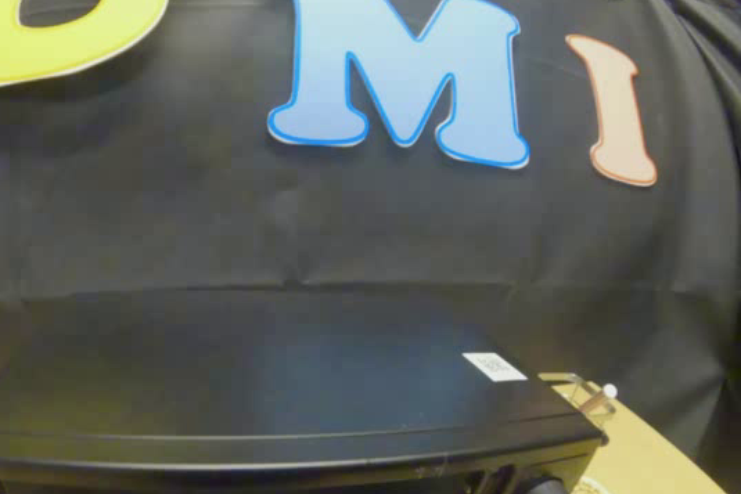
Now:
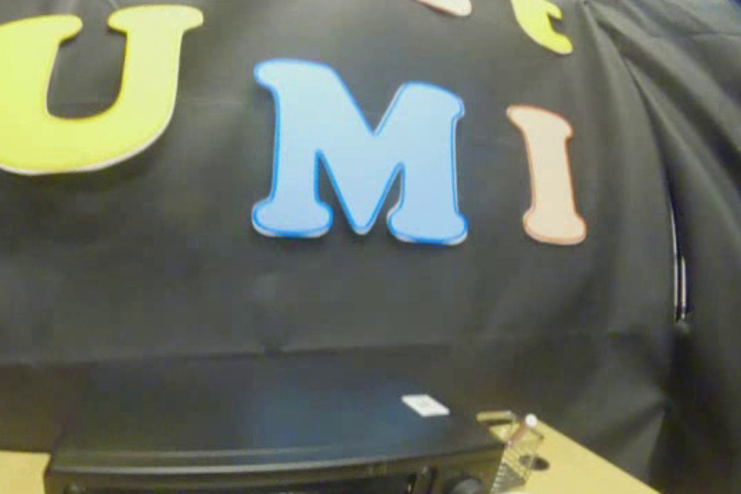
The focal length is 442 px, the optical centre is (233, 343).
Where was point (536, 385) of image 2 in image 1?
[596, 343]
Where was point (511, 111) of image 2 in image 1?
[571, 39]
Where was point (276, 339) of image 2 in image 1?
[299, 273]
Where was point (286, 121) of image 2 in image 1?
[307, 20]
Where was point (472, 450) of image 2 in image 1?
[557, 440]
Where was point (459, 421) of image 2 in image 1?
[541, 392]
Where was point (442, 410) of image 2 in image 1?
[517, 375]
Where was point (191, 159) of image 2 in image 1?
[194, 66]
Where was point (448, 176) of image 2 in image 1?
[506, 93]
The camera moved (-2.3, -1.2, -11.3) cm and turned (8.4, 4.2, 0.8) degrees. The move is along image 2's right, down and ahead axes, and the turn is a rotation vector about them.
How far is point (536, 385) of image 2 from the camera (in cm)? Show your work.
In image 1: (596, 343)
Lens distortion: too large to triangulate
Estimated depth ≈ 71.8 cm
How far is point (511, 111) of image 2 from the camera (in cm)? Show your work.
In image 1: (571, 39)
Lens distortion: too large to triangulate
Estimated depth ≈ 58.4 cm
